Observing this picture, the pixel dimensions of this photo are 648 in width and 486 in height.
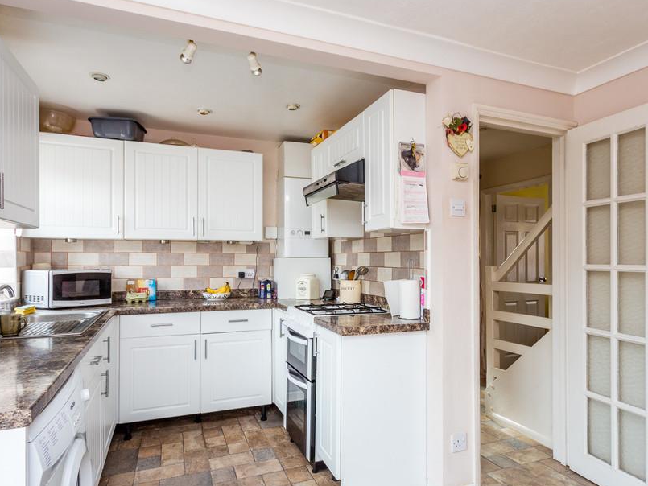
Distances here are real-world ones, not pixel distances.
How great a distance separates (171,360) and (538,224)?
2.93 meters

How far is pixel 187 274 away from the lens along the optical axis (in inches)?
152

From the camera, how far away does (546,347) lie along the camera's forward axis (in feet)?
9.51

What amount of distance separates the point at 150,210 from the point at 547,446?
11.0 feet

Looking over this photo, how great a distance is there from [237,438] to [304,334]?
1.02 m

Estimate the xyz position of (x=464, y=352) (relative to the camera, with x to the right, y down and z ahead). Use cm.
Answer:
(76, 59, 233)

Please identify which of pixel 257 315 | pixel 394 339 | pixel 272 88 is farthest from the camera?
pixel 257 315

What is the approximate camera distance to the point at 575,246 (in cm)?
252

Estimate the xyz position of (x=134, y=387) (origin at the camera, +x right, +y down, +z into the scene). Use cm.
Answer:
(-135, 103, 317)

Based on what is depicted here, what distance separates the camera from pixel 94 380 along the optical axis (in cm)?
223

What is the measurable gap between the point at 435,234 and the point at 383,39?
103 centimetres

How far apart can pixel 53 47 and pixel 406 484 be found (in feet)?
9.81

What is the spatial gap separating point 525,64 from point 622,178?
2.68 feet

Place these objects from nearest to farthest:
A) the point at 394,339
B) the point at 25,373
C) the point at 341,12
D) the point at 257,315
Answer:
the point at 25,373 < the point at 341,12 < the point at 394,339 < the point at 257,315

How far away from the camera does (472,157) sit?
2352mm

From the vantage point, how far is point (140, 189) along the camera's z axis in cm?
344

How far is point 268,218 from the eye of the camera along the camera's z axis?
4.12m

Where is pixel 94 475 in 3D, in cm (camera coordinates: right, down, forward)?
(-111, 113, 216)

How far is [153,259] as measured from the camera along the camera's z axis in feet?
12.4

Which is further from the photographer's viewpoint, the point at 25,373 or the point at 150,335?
the point at 150,335

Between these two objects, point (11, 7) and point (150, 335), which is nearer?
point (11, 7)

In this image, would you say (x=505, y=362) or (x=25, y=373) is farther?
(x=505, y=362)

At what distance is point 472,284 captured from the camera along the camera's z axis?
2.36 metres
